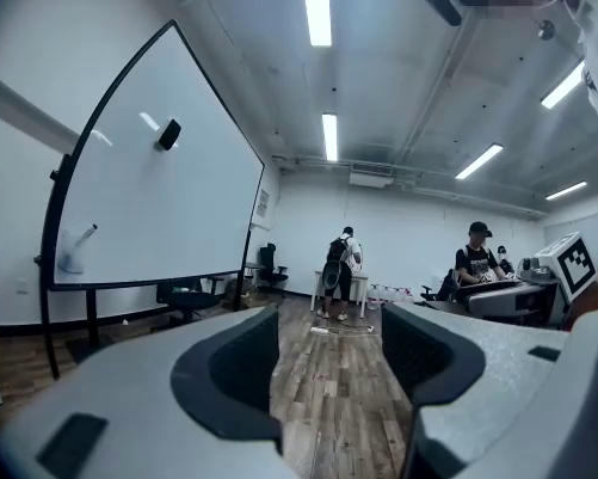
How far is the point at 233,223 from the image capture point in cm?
122.3

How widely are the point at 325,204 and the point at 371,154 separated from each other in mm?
1709

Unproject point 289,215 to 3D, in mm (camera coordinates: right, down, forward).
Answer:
(-257, -621, 4726)

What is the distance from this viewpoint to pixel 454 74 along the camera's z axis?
1.222 meters

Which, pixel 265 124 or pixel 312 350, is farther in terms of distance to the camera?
pixel 265 124

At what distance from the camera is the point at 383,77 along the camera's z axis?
1705mm

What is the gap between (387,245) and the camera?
4085mm

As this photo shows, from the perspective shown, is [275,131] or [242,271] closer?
[242,271]

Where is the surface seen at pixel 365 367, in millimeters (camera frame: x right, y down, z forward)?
(628, 1339, 1602)

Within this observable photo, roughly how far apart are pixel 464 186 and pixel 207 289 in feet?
21.165

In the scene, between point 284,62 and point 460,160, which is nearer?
point 284,62

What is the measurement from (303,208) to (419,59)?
12.850 ft

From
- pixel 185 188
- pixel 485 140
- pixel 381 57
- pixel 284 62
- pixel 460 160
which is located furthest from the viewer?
pixel 460 160

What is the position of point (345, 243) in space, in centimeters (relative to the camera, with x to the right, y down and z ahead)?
(78.4, 7.0, 299.6)

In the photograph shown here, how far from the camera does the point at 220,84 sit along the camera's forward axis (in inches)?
76.27

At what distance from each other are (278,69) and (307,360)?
3.611 metres

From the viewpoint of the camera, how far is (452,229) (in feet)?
12.135

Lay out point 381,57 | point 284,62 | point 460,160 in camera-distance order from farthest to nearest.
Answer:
point 460,160, point 284,62, point 381,57

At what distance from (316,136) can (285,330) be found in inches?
140.92

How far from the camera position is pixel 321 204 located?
457.0 cm

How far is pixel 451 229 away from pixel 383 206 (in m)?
2.001

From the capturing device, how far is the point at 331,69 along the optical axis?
180.6cm

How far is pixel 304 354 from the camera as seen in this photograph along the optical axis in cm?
182.8
